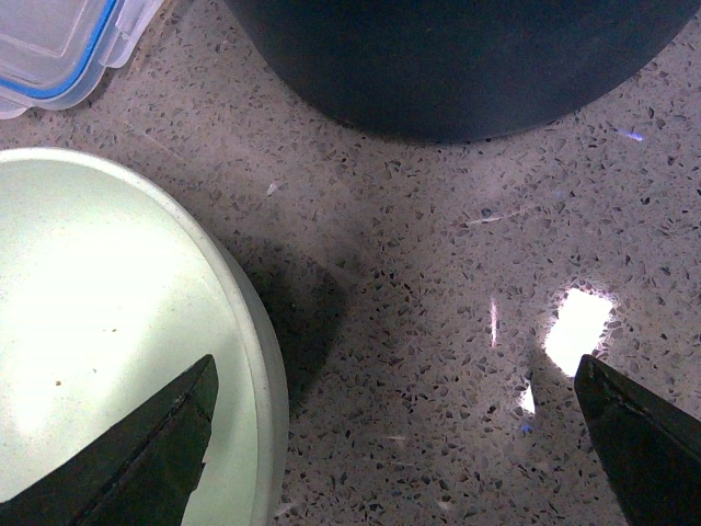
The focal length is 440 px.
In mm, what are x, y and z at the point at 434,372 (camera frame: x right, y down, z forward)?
(25, 32, 133)

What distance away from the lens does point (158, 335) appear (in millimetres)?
146

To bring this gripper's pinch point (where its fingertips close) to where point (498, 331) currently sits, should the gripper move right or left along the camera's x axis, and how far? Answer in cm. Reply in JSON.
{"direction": "right", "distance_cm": 3.7}

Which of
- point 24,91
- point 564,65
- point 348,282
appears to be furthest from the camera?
point 24,91

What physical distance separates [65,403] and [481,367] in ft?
0.463

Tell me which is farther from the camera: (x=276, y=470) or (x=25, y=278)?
(x=25, y=278)

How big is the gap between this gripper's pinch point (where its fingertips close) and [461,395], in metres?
0.042

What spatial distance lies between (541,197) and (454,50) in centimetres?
6.4

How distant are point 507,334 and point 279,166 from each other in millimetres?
93

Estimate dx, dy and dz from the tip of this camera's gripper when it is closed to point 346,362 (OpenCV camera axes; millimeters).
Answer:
(-9, 7, 38)

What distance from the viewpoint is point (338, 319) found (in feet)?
0.463

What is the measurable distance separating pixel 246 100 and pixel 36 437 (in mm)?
138

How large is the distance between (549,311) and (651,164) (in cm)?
5.4

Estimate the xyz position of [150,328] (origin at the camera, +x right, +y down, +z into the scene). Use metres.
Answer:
(-0.068, 0.020, 0.147)

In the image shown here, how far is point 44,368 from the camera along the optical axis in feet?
0.493

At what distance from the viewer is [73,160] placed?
0.332 feet

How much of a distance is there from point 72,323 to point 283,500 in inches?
3.68

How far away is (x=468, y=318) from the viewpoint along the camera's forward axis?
13.3 cm

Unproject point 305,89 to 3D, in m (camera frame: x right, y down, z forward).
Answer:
(-0.014, -0.055, 0.135)

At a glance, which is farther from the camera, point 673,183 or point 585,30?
point 673,183

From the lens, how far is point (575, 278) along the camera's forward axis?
5.07 inches

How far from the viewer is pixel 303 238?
0.482 feet

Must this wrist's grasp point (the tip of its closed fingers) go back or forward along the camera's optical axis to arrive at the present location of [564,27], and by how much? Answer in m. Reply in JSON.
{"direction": "back", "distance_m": 0.018}

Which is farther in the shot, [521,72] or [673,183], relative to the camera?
[673,183]

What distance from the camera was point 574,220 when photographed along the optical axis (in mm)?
131

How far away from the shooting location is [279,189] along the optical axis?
0.151 m

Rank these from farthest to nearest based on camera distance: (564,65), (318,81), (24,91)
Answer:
1. (24,91)
2. (318,81)
3. (564,65)
